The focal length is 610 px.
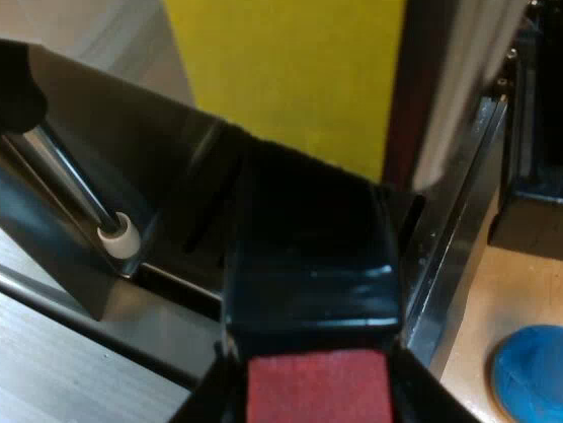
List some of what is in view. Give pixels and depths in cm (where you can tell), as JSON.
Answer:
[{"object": "blue tamper", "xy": [553, 376], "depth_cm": 24.6}, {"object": "black block", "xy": [548, 200]}, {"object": "metal drip tray", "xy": [53, 355], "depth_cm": 24.7}]

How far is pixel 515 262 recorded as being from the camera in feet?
1.015

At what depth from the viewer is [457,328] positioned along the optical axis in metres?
0.289

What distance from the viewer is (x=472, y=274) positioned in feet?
0.927

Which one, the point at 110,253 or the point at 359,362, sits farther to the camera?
the point at 110,253

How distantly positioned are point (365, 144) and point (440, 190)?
21.2cm

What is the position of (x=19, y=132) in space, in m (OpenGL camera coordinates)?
(-0.064, 0.019, -0.154)

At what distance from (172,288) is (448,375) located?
13.5 centimetres

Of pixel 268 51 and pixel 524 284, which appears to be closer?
pixel 268 51

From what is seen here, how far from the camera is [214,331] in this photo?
0.245 metres

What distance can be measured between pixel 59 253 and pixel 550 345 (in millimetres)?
195

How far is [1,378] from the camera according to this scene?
24.4 centimetres

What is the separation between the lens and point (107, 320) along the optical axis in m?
0.252

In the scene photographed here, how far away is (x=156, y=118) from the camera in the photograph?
24.2cm

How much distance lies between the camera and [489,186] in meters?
0.271

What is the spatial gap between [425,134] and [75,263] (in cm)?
18.7

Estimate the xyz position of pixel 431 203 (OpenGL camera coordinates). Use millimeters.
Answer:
(65, 3, -266)

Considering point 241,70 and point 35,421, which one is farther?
point 35,421
